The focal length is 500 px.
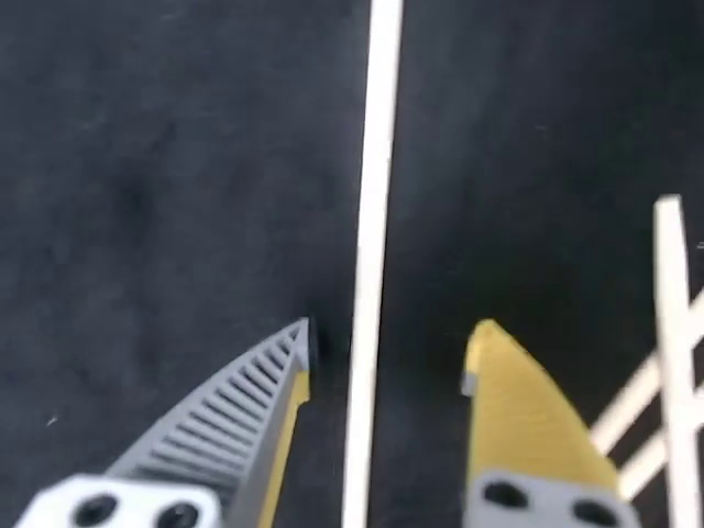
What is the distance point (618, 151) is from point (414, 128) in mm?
41

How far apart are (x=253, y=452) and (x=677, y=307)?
92mm

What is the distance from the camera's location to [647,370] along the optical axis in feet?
0.366

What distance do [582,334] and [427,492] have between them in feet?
0.174

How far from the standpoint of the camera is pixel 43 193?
0.356ft

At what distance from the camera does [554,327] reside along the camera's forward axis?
11.0 cm

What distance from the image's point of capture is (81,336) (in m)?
0.117

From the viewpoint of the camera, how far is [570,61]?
9.5 centimetres

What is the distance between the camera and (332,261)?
0.109 metres

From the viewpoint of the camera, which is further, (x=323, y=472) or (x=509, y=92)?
(x=323, y=472)

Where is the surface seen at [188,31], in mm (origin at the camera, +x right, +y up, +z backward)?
(-30, 44, -98)

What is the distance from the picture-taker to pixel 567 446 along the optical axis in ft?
0.281

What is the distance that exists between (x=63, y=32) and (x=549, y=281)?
11.2 cm

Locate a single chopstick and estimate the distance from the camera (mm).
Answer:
[373, 165], 103 mm

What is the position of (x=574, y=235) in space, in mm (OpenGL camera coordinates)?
(49, 5, -104)

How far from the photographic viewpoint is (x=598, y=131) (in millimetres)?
98
